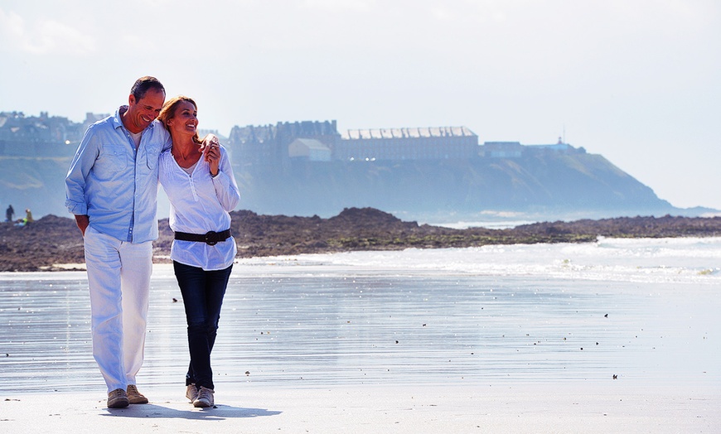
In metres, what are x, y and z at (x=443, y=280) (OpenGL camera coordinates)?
(1.18, -0.90, -30.61)

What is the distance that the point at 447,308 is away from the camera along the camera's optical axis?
21.0m

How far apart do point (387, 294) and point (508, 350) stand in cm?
1091

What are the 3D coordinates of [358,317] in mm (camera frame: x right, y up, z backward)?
(-19, -905, -19359)

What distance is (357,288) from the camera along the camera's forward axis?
27.4m

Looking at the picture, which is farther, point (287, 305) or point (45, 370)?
point (287, 305)

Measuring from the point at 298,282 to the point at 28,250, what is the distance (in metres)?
24.1

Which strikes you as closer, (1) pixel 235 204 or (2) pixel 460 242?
(1) pixel 235 204

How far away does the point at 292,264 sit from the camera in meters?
43.6

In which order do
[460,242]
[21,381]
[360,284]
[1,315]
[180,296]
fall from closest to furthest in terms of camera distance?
[21,381] → [1,315] → [180,296] → [360,284] → [460,242]

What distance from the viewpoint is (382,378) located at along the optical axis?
12.0 meters

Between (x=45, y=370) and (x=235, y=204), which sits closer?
(x=235, y=204)

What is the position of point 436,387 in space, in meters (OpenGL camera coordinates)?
(0.39, -0.89, -11.20)

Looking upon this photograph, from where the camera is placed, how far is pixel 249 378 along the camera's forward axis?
12.2m

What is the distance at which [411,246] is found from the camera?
211ft

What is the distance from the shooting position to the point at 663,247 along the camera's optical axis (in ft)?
202

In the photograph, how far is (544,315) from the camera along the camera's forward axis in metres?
19.6

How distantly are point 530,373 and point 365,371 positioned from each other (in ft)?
3.21

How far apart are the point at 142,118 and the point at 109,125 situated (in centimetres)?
17

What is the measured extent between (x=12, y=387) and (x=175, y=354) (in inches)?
121

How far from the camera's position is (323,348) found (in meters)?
14.9

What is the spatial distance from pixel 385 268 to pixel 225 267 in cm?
2886

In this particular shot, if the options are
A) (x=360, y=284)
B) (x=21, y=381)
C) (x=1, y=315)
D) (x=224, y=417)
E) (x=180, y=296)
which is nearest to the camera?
(x=224, y=417)
